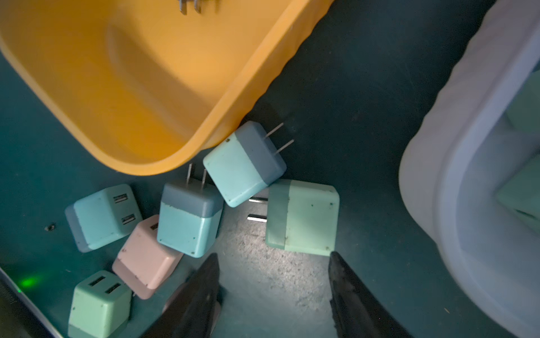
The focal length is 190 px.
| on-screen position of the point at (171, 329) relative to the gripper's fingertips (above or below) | below |
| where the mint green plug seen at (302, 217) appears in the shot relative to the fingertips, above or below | above |
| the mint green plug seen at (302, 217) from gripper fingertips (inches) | 1.4 |
